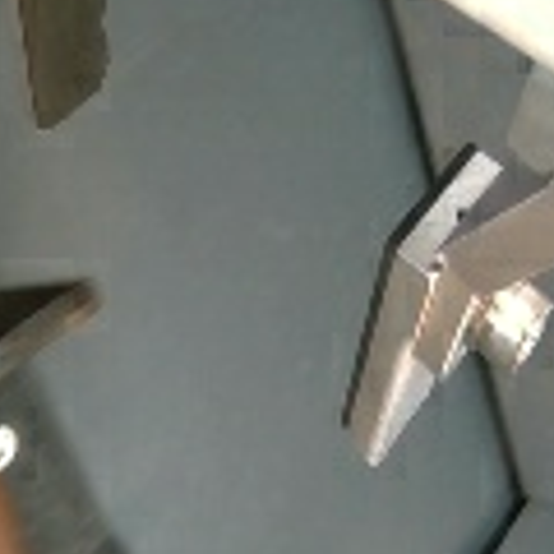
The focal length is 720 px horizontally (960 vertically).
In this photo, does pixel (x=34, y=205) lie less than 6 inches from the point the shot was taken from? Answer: nope
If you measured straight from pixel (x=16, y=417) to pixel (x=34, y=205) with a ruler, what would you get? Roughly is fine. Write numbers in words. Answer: two inches
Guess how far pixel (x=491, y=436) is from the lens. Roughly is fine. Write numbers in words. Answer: sixteen inches
